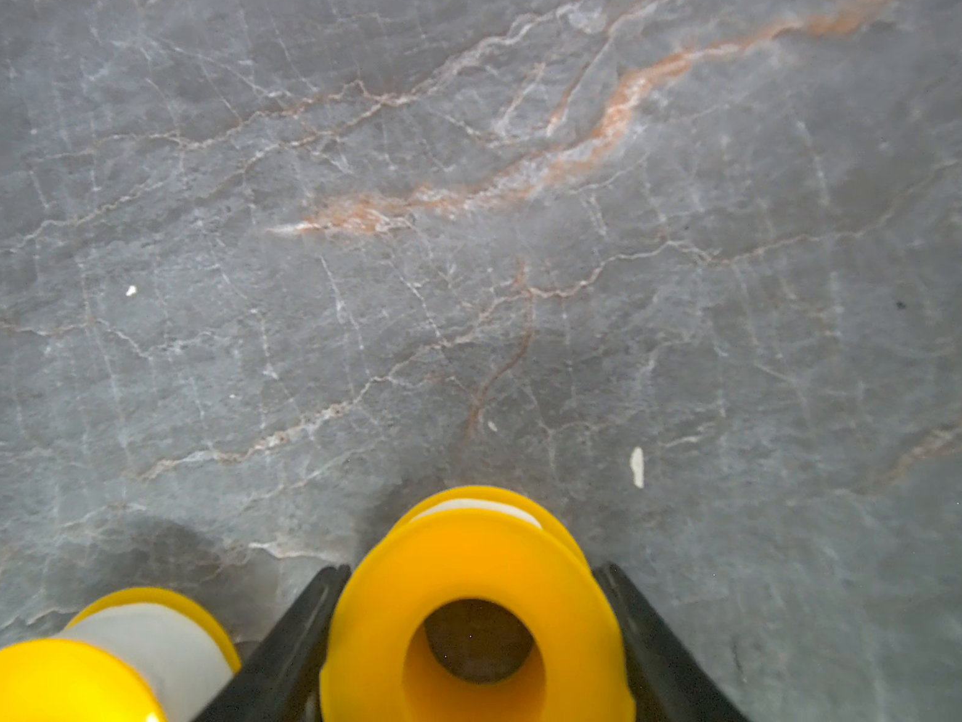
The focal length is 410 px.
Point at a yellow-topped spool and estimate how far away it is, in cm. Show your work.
Location: (479, 543)
Endpoints: (338, 604), (607, 604)
Apparent span = 607 - 338 = 269 px
Physical span ~ 5.1 cm
Distance = focal length * physical span / apparent span = 410 * 5.1 / 269 = 7.8 cm
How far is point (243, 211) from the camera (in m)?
0.117
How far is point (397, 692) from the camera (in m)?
0.077
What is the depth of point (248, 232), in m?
0.116
